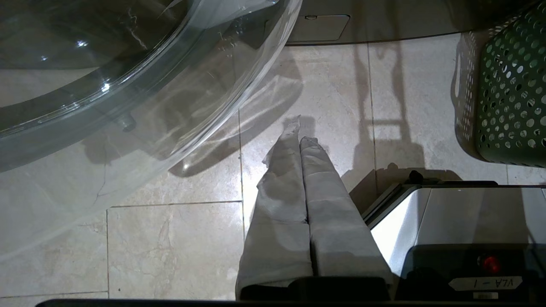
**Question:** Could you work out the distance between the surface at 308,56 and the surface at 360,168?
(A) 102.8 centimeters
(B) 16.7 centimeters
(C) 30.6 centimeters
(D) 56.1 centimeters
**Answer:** C

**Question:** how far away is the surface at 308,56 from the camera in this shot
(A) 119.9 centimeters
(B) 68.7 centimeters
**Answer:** B

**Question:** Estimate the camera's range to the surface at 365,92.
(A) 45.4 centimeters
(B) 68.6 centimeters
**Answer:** B

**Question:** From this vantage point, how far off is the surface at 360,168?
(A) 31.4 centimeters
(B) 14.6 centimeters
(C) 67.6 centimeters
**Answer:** C

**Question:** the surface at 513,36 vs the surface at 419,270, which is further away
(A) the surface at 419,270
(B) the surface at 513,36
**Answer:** B

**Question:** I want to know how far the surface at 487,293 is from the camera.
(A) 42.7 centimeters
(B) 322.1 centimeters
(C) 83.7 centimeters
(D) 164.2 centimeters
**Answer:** A

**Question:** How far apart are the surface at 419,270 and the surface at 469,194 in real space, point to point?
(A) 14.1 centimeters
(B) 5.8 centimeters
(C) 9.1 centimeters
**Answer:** A

